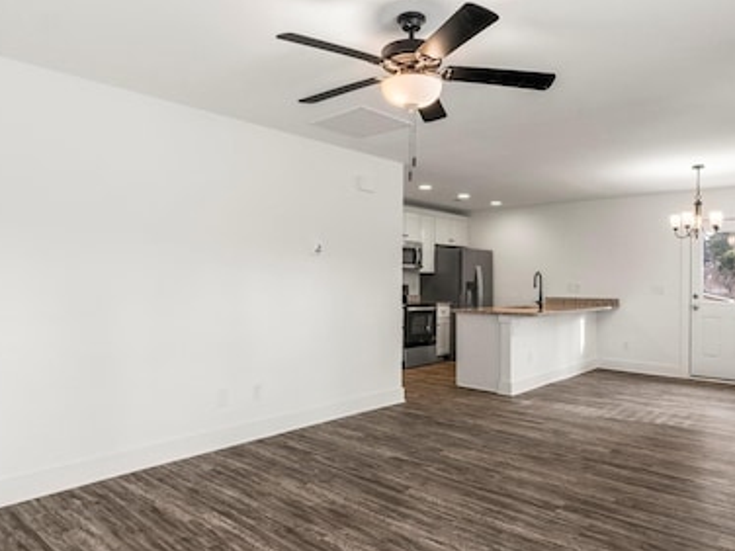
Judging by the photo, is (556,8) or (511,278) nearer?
(556,8)

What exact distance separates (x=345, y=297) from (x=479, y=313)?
191cm

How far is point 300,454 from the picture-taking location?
4157 mm

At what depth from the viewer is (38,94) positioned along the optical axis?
3.38 meters

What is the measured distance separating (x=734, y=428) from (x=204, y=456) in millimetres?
4509

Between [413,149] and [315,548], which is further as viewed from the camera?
[413,149]

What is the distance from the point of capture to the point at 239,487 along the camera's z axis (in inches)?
138

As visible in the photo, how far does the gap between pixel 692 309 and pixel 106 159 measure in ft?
23.4

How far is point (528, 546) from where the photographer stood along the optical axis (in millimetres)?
2709

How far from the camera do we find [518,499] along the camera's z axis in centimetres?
329

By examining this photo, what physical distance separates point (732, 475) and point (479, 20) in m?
3.45

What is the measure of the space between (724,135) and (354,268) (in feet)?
11.1

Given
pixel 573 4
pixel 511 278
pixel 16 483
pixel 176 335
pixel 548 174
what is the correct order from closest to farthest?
pixel 573 4 < pixel 16 483 < pixel 176 335 < pixel 548 174 < pixel 511 278

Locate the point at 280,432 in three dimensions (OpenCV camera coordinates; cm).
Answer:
(-73, 133, 468)

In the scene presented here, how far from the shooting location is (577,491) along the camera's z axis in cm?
340

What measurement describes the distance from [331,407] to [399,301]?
1352 mm

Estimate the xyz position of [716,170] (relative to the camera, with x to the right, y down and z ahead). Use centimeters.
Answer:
(381, -114, 596)

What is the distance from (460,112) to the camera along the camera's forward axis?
4080mm

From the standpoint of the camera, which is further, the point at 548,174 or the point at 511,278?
the point at 511,278

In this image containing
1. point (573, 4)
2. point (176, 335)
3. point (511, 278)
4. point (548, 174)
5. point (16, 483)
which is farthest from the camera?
point (511, 278)

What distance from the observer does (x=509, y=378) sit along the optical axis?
618cm

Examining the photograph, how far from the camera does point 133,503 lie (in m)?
3.25

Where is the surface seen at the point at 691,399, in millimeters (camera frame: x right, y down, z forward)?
(3581, 1373, 6059)
